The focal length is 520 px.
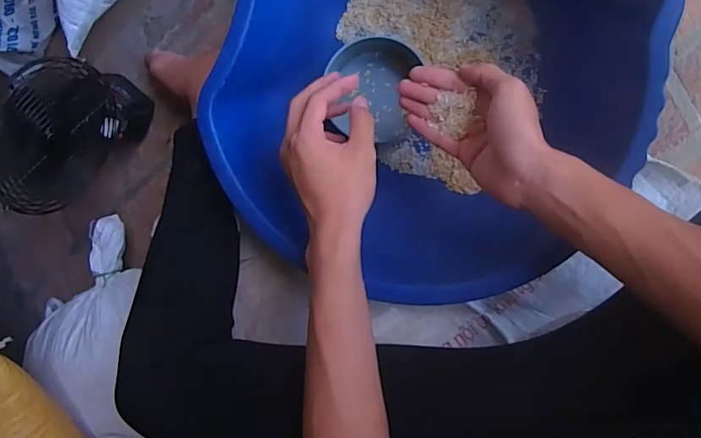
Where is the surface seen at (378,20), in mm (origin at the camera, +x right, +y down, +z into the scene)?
(30, -246, 612)

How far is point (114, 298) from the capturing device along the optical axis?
70.3 cm

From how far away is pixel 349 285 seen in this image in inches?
16.95

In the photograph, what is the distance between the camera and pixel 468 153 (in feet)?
1.44

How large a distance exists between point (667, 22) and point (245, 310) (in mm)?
642

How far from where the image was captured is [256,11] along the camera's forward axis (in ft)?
1.60

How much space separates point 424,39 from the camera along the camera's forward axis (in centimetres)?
59.5

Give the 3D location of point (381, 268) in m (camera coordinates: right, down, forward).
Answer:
(0.031, 0.050, 0.528)

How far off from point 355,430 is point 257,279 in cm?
36.1

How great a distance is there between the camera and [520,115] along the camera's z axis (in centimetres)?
36.3

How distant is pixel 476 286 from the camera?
1.556 feet

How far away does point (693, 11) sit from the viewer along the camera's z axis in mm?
485

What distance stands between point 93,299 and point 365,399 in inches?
19.34

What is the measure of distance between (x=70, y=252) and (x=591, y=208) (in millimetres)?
981

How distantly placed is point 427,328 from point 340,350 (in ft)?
0.93

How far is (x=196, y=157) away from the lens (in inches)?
23.54

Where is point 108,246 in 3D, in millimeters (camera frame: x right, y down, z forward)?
(-380, 49, 744)
